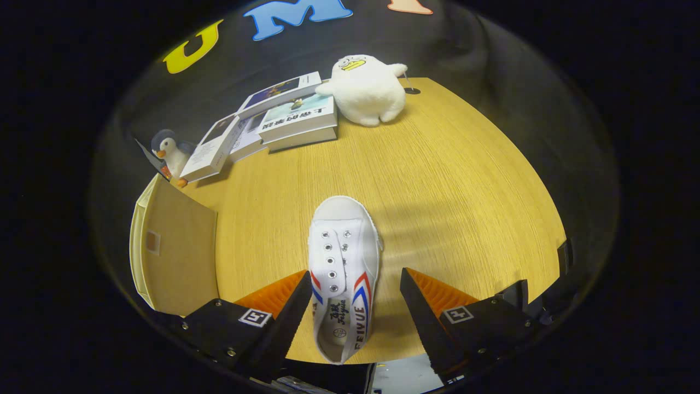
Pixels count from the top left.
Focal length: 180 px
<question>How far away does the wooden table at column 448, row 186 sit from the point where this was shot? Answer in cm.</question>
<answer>25.9 cm</answer>
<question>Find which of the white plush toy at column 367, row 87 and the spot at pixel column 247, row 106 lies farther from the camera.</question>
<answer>the spot at pixel column 247, row 106</answer>
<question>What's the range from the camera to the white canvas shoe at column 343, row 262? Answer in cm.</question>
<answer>17.5 cm</answer>
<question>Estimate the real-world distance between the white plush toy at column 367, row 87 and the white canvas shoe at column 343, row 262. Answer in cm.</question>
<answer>33.3 cm</answer>
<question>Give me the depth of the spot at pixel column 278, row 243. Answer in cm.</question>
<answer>26.3 cm</answer>
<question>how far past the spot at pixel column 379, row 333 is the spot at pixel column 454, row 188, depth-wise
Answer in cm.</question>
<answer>8.0 cm</answer>
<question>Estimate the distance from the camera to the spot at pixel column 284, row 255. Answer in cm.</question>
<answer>25.2 cm</answer>
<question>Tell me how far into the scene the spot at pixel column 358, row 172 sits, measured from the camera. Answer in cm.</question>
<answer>29.9 cm</answer>
